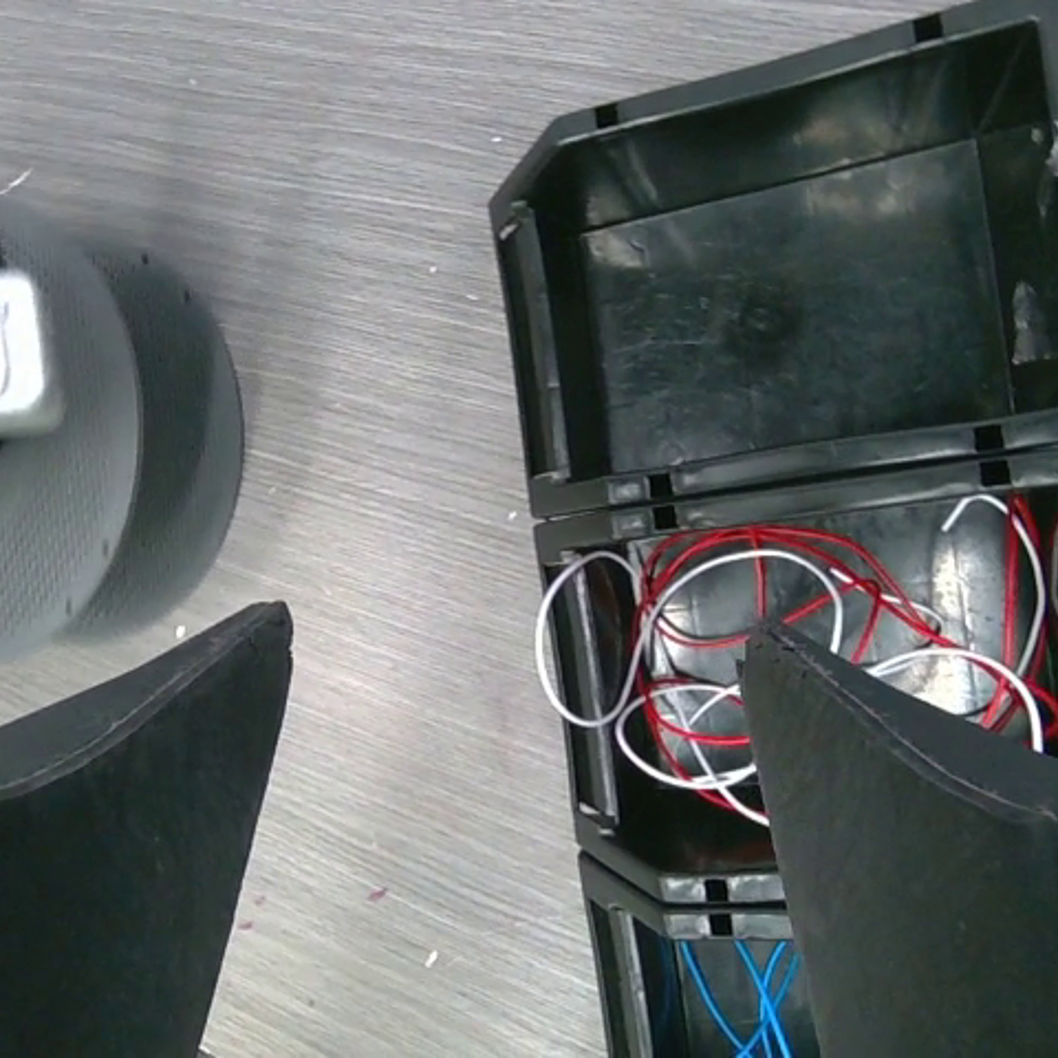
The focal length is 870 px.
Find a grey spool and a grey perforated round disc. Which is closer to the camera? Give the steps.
Grey spool: at (62, 545), depth ≈ 33.8 cm
Grey perforated round disc: at (195, 428), depth ≈ 37.6 cm
Compare the depths: 33.8 < 37.6
Closer to the camera: grey spool
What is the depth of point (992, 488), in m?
0.228
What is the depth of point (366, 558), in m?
0.373
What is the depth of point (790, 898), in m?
0.122
